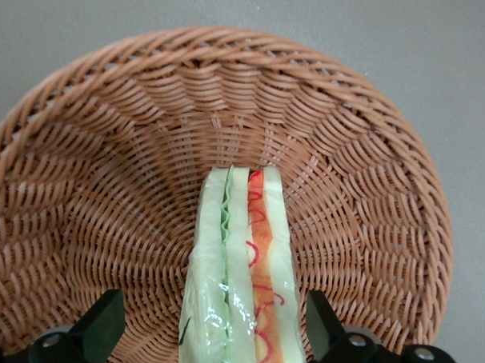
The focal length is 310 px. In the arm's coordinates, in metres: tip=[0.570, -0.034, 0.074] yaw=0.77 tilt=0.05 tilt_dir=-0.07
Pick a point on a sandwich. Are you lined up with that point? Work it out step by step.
Sandwich: at (242, 280)
Going straight down, the gripper lands at: (217, 295)
Offset right in the image ≈ 0.014 m
Offset up in the image ≈ 0.013 m
Image right, in the arm's axes = (cos(yaw), sin(yaw)) = (cos(0.77), sin(0.77)) = (0.718, 0.696)
Image up, in the arm's axes = (-sin(yaw), cos(yaw)) = (-0.696, 0.718)
Move = offset right × image right + offset up × image up = 0.014 × (0.718, 0.696) + 0.013 × (-0.696, 0.718) = (0.001, 0.019) m
New position = tip + move = (0.570, -0.034) + (0.001, 0.019) = (0.571, -0.015) m
Length of the move = √(0.001² + 0.019²) = 0.019 m
Lined up (within 0.02 m)? 0.019 < 0.02, so yes
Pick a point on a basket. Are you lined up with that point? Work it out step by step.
Basket: at (102, 201)
Going straight down, the gripper lands at: (217, 295)
Offset right in the image ≈ -0.079 m
Offset up in the image ≈ 0.039 m
Image right, in the arm's axes = (cos(yaw), sin(yaw)) = (cos(0.77), sin(0.77)) = (0.718, 0.696)
Image up, in the arm's axes = (-sin(yaw), cos(yaw)) = (-0.696, 0.718)
Move = offset right × image right + offset up × image up = -0.079 × (0.718, 0.696) + 0.039 × (-0.696, 0.718) = (-0.084, -0.027) m
New position = tip + move = (0.570, -0.034) + (-0.084, -0.027) = (0.486, -0.061) m
Length of the move = √((-0.084)² + (-0.027)²) = 0.088 m
Lined up (within 0.02 m)? 0.088 ≥ 0.02, so no
